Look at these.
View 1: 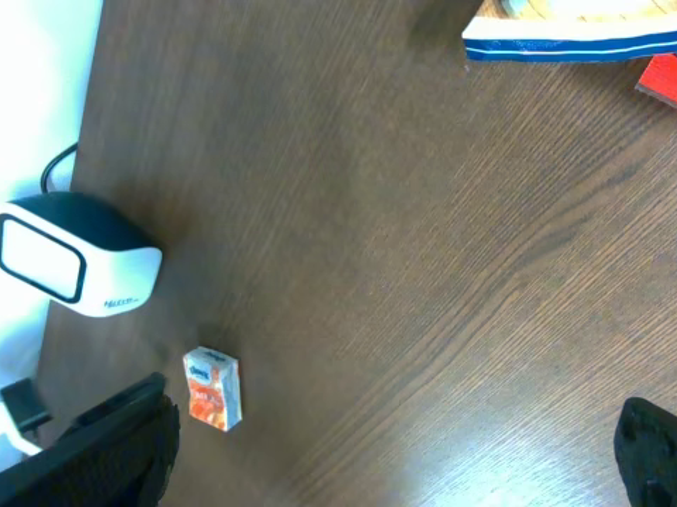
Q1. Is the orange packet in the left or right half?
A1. Left

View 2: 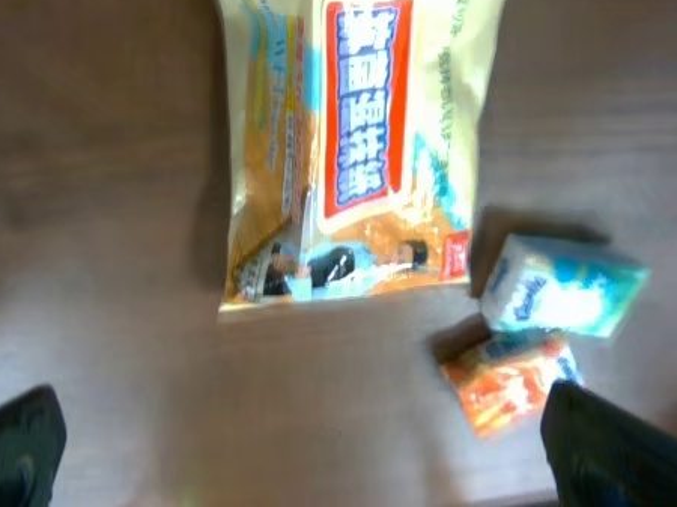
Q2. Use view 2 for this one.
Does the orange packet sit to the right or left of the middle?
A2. Right

